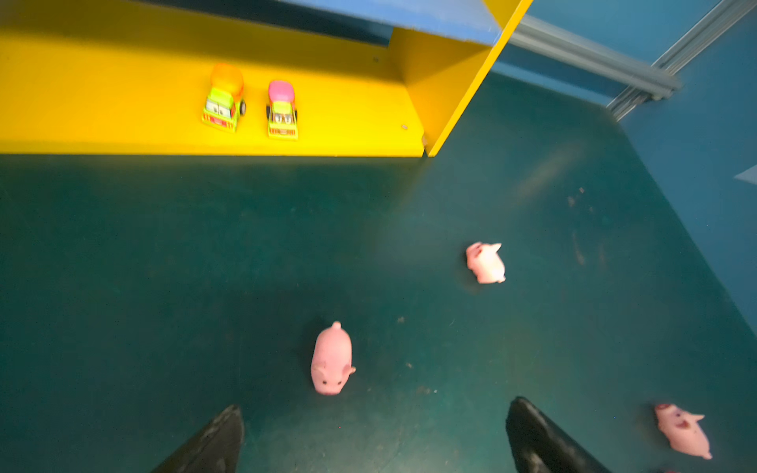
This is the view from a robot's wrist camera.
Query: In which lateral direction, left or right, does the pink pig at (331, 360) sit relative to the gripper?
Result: Left.
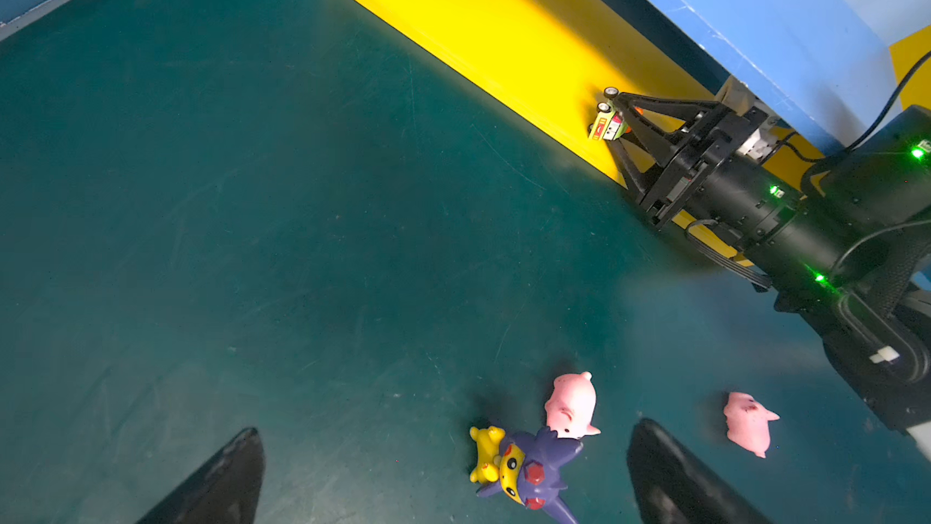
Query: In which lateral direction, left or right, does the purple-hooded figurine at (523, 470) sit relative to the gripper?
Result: Right.
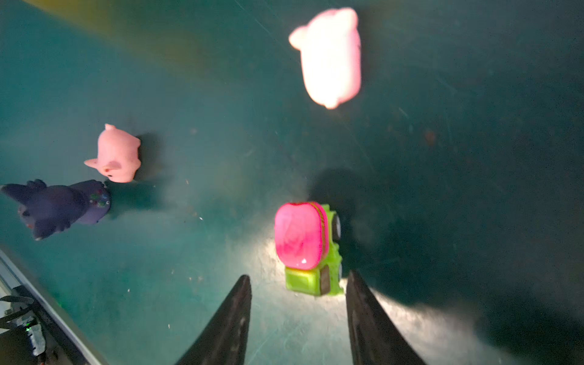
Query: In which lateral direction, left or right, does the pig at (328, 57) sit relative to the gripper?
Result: Right.
